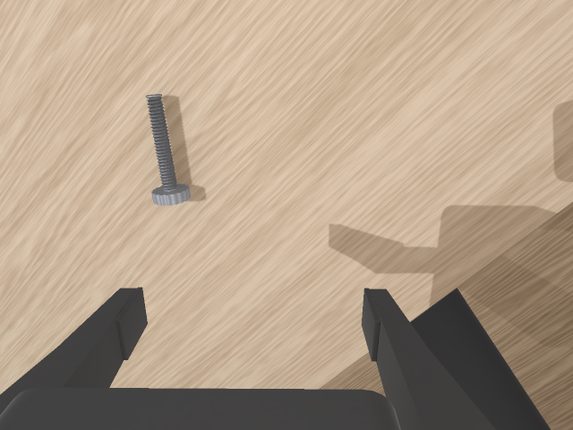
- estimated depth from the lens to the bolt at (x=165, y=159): 20.1 cm
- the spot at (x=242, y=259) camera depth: 23.5 cm
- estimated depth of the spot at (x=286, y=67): 19.4 cm
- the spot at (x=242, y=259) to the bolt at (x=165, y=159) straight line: 7.2 cm
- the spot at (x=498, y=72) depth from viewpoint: 19.2 cm
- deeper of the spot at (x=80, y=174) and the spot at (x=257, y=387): The spot at (x=257, y=387)
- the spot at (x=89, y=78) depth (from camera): 19.9 cm
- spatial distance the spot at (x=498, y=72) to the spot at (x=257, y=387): 23.4 cm
